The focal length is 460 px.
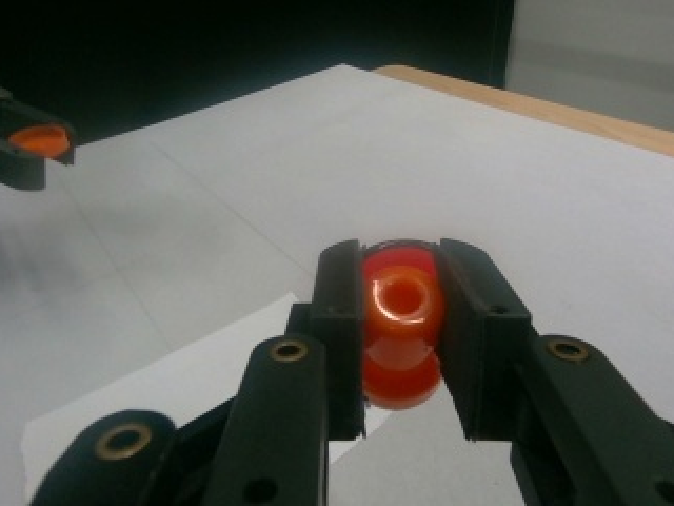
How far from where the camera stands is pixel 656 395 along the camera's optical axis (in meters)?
0.198

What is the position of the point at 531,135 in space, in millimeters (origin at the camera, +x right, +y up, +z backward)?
(181, 109, -415)

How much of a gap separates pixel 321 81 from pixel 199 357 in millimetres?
439

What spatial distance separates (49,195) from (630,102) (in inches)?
66.18

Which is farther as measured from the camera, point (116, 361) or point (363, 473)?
point (116, 361)

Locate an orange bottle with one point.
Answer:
(401, 321)

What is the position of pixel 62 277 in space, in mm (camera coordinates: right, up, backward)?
(-186, -16, -318)

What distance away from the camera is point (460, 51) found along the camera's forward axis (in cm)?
134.3

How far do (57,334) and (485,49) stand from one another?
155.8 cm

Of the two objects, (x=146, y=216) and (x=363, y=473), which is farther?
(x=146, y=216)

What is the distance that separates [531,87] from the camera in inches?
65.42

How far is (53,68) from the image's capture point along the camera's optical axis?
0.521 meters

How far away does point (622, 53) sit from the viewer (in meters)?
1.414

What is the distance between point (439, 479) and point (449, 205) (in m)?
0.206

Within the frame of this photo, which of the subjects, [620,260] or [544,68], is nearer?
[620,260]

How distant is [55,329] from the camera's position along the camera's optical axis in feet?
0.910

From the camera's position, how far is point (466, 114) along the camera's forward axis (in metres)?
0.466

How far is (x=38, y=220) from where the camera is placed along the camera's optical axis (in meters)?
0.382
